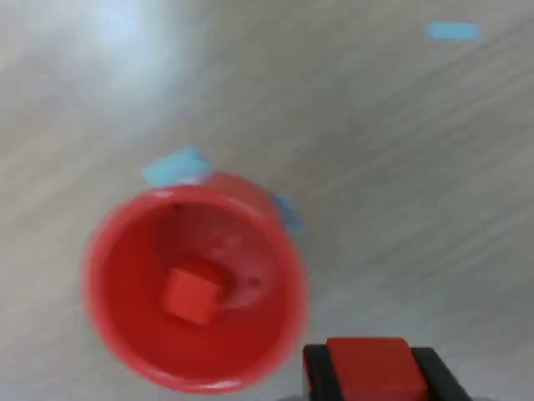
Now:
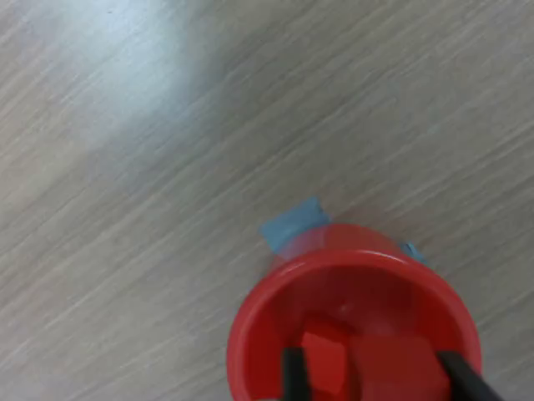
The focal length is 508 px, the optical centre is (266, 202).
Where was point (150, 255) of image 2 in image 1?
[39, 189]
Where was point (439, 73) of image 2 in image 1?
[312, 37]
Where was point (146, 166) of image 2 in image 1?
[36, 104]
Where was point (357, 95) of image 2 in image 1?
[237, 52]
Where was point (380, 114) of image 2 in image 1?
[257, 72]
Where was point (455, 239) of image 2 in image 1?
[321, 194]
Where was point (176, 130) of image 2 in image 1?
[65, 71]
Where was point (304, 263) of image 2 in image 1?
[149, 199]
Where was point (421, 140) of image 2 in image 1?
[294, 100]
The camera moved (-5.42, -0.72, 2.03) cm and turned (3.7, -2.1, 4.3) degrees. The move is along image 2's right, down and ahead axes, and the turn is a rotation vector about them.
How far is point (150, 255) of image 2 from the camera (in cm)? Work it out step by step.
In image 1: (39, 189)
Lens distortion: small
Corrected for the turn = (39, 189) rotated by (-3.7, 2.1, -4.3) degrees = (62, 238)
Parallax in x = 62 − 150 = -88 px
Pixels from centre = 62 − 266 = -204 px
Depth = (focal length × move right − pixels from centre × move ahead) / parallax = (508 × (-5.42) − (-204) × 2.03) / (-88) = (-2753.36 − (-414.12)) / (-88) = -2339.24 / (-88) = 26.6 cm
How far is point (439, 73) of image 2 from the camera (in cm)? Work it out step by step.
In image 1: (312, 37)
Lens distortion: small
Corrected for the turn = (312, 37) rotated by (-3.7, 2.1, -4.3) degrees = (319, 68)
Parallax in x = 319 − 439 = -120 px
Pixels from centre = 319 − 266 = 53 px
Depth = (focal length × move right − pixels from centre × move ahead) / parallax = (508 × (-5.42) − 53 × 2.03) / (-120) = (-2753.36 − 107.59) / (-120) = -2860.95 / (-120) = 23.8 cm
